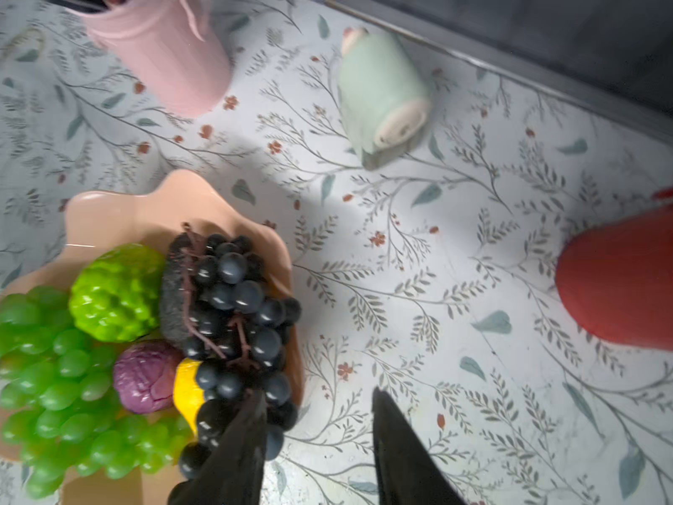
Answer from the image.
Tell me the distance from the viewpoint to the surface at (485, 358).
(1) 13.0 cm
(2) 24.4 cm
(2) 24.4 cm
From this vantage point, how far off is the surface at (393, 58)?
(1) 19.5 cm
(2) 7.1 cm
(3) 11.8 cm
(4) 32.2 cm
(1) 19.5 cm
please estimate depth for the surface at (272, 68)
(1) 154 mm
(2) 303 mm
(2) 303 mm
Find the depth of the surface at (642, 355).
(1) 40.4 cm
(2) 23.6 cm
(2) 23.6 cm
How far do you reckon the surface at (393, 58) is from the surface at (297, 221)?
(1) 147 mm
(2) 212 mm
(1) 147 mm
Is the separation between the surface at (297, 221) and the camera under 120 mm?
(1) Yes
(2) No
(2) No
